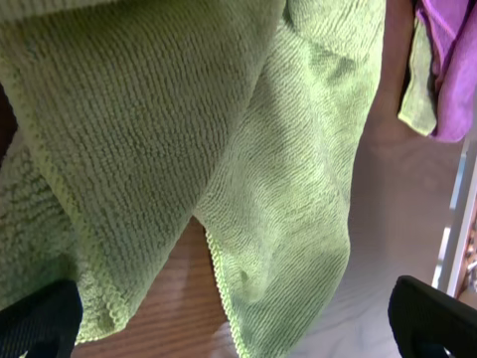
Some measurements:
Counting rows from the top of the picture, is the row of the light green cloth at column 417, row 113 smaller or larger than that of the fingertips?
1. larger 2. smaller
2. smaller
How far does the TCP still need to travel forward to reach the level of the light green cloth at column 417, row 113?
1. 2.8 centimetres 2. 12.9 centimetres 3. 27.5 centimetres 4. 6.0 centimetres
3. 27.5 centimetres
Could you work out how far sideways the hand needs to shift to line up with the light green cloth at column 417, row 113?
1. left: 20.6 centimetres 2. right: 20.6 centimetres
2. right: 20.6 centimetres
